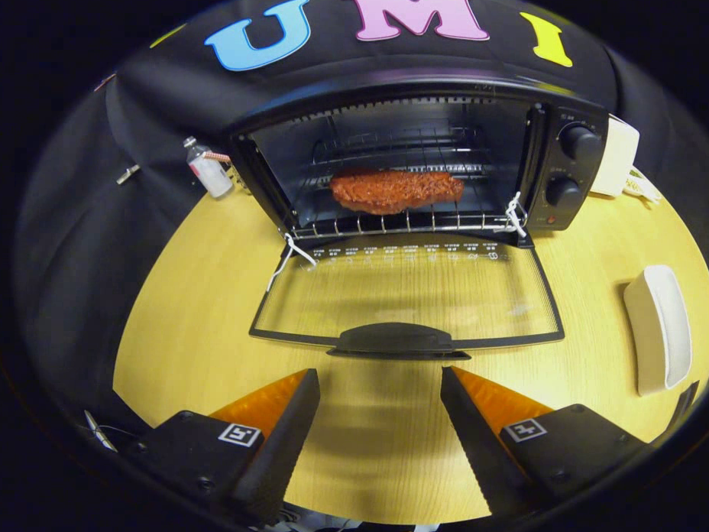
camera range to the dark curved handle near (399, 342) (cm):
20.5
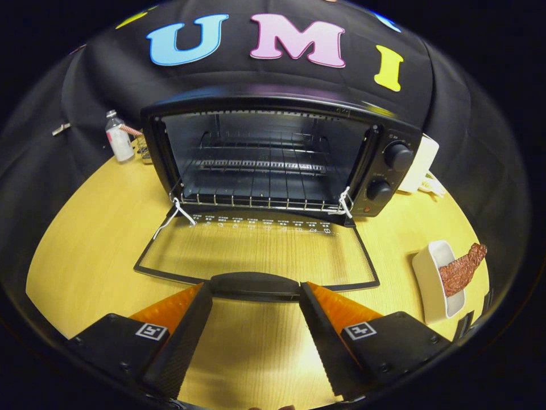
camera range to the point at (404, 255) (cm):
24.6
